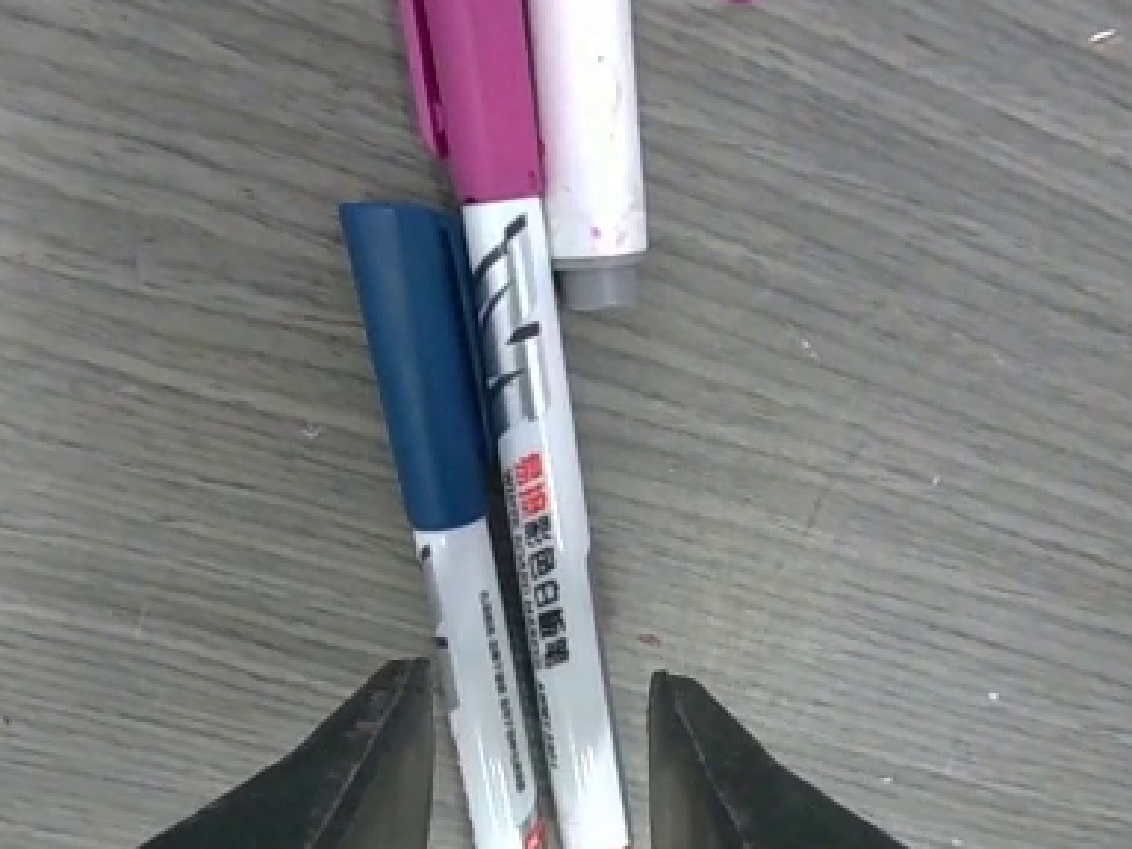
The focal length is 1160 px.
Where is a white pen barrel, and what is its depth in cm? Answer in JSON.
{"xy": [588, 25], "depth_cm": 13.7}
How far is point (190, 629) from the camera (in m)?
0.160
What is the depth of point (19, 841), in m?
0.165
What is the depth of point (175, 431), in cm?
15.2
